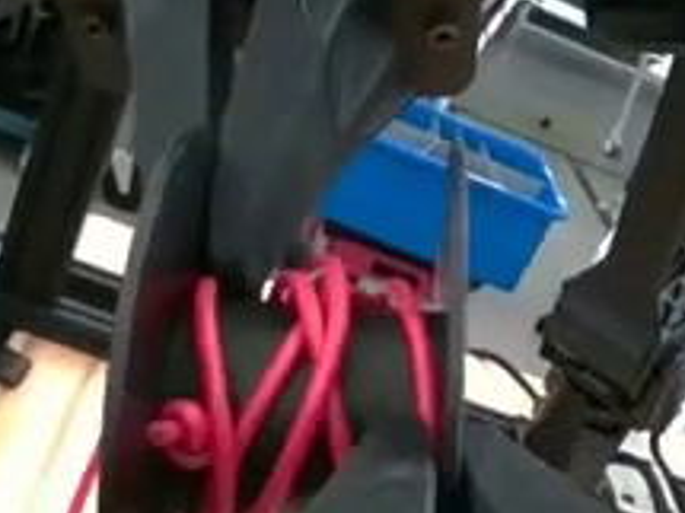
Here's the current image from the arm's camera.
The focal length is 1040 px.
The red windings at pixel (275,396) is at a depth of four inches.
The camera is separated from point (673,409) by twenty-six inches.
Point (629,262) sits twenty-three inches from the camera.
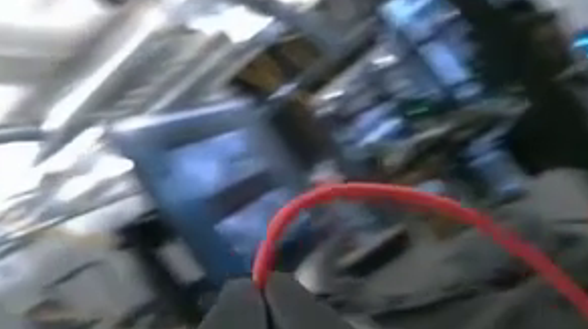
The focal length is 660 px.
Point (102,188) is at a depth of one hundred eighty-six inches.
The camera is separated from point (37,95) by one hundred seventy-three inches.
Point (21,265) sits one hundred eighty inches from the camera.
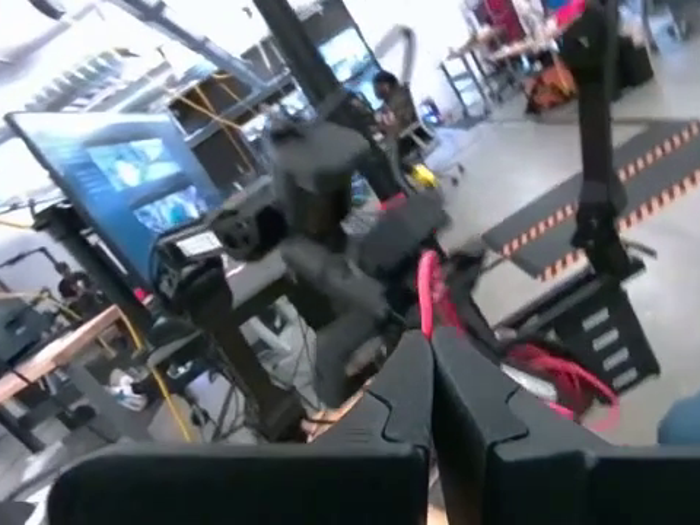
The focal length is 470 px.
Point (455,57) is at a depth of one hundred ninety-six inches.
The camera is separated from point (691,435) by twenty-one inches.
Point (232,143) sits one hundred eighty-one inches from the camera.
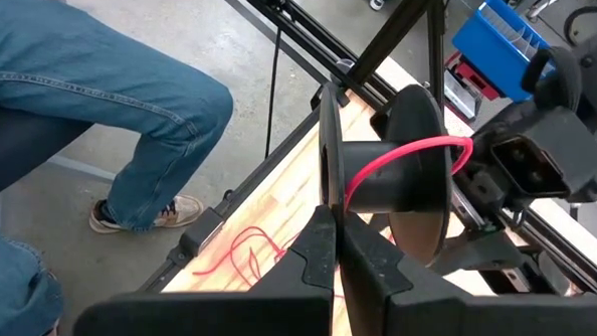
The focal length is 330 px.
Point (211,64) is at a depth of fifty-nine inches.
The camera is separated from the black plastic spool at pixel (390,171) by five inches.
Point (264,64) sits sixty-five inches from the camera.
